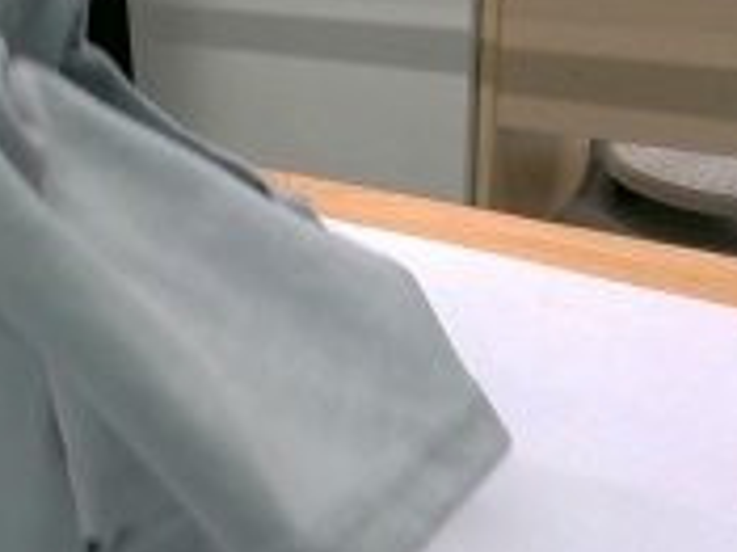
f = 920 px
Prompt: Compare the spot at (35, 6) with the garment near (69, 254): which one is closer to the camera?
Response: the garment near (69, 254)

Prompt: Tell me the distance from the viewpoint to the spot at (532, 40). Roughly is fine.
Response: 1.48 metres

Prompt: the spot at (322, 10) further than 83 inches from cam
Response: no

